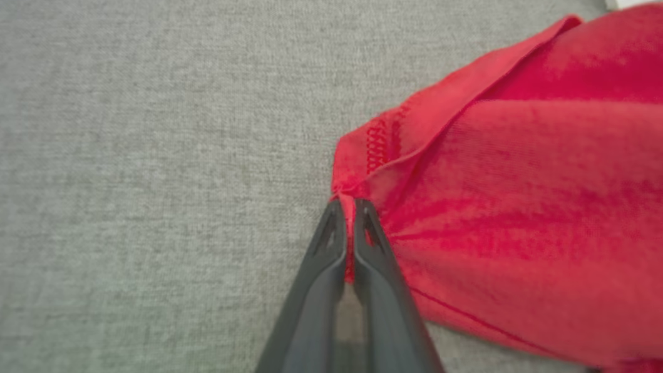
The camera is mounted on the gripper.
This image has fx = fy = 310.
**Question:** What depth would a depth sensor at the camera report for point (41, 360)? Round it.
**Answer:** ~3 in

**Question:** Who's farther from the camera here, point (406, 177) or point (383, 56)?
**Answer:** point (383, 56)

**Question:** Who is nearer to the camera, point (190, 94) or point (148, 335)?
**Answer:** point (148, 335)

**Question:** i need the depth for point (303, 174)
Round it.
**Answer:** ~4 in

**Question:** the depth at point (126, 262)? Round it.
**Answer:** ~3 in

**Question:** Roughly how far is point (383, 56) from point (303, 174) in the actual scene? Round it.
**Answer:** ~2 in

